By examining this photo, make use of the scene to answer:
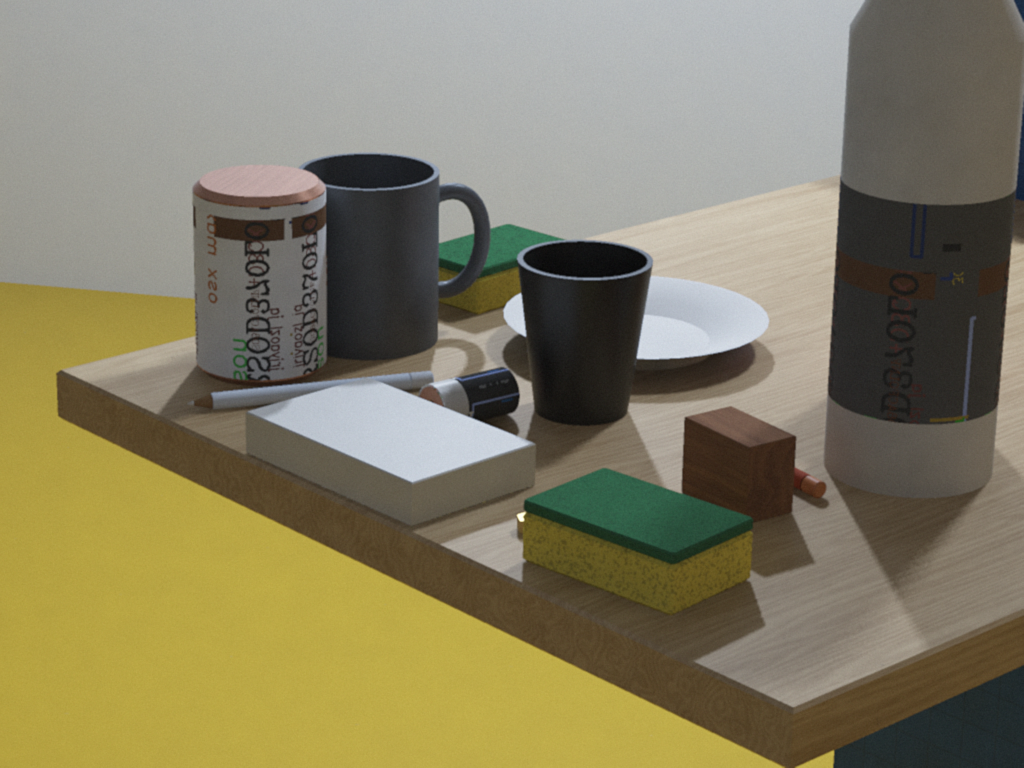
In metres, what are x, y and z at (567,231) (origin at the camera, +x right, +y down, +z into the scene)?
(0.081, -0.223, 4.054)

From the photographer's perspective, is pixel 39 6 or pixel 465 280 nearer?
pixel 465 280

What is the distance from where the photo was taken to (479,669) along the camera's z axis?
301.2cm

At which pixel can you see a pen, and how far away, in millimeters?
[302,390], 1522 millimeters

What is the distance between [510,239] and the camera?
1.722 metres

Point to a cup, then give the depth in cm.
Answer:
[583,326], 147.1 cm

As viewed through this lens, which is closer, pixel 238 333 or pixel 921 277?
pixel 921 277

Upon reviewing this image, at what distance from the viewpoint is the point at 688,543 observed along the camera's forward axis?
1265mm

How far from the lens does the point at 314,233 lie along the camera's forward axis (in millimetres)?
1532

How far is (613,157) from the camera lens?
13.130 feet

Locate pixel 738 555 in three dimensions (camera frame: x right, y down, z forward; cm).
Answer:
(10.6, 8.0, 129.3)

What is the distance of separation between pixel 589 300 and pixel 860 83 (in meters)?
0.196

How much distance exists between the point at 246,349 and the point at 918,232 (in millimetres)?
393

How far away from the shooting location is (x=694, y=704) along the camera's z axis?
122.5cm

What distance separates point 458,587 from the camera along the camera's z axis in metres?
1.334

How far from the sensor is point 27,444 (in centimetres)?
362.5

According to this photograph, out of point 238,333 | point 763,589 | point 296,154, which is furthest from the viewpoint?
point 296,154

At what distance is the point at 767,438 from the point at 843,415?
0.066 metres

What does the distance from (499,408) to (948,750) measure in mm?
743
